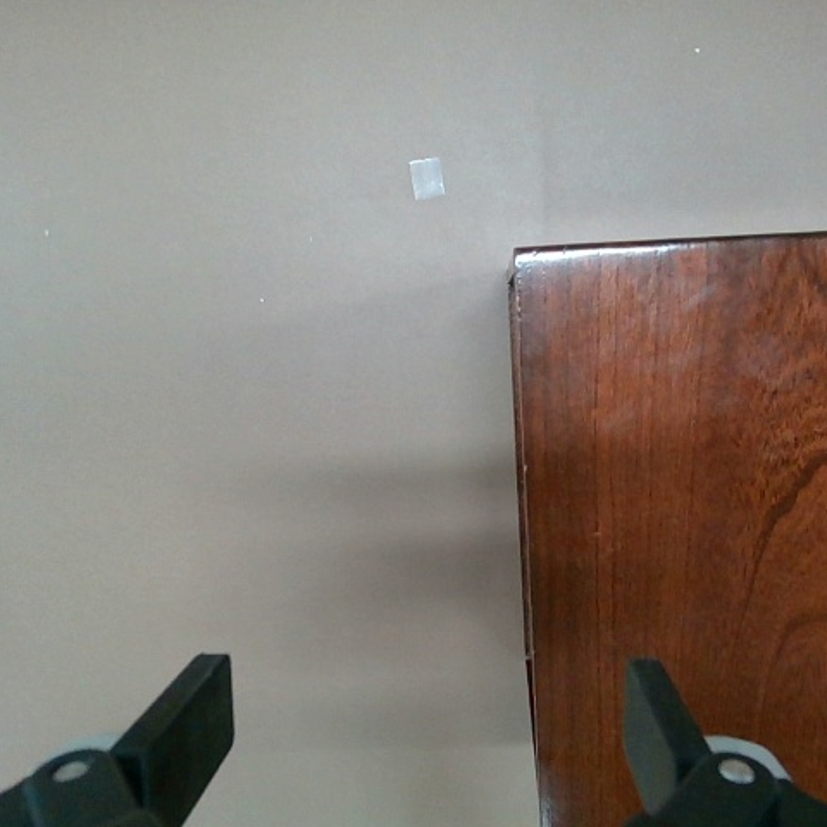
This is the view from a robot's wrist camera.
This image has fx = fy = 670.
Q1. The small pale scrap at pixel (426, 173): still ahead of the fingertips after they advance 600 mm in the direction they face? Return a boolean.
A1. False

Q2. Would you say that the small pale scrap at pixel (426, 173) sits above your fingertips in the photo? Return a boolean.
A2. True.

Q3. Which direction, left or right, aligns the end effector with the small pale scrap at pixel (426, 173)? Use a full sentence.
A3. Compared with the jaws, the small pale scrap at pixel (426, 173) is off to the left.

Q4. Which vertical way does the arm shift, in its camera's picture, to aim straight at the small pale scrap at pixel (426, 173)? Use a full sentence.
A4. As shown by the wrist cam, the gripper reaches the small pale scrap at pixel (426, 173) in aim by moving up.

